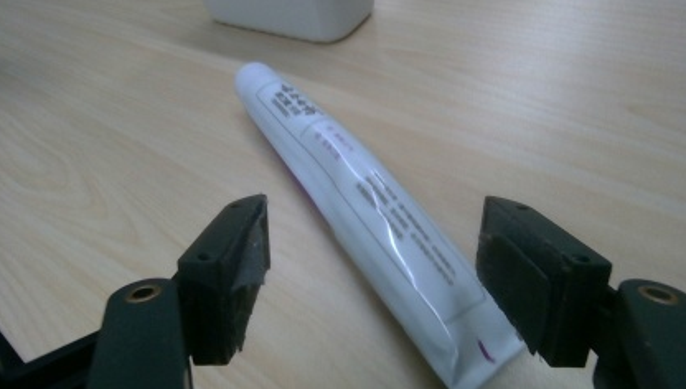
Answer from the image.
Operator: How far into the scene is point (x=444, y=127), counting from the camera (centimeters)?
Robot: 19.7
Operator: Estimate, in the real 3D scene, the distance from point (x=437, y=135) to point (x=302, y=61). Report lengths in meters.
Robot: 0.119
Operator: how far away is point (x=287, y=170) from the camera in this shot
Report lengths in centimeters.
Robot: 19.3
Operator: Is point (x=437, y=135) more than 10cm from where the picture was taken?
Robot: Yes.
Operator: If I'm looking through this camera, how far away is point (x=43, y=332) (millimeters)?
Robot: 156
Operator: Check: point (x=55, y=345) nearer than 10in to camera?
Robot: Yes.
